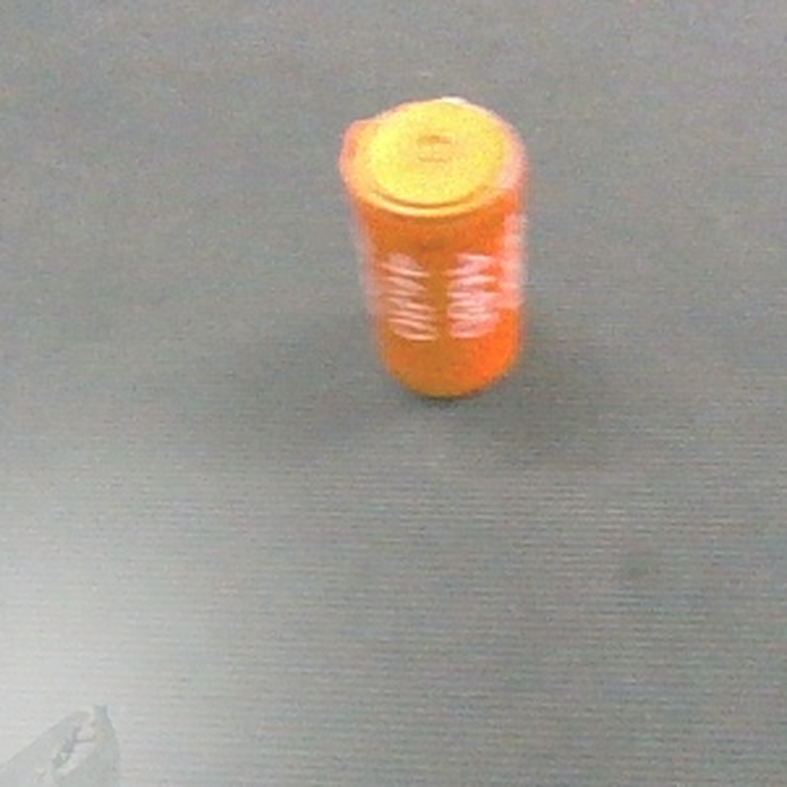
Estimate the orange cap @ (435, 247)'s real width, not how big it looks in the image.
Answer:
4.3cm
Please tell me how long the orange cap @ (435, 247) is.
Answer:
8.4cm
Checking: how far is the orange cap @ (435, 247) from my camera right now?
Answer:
25.5cm
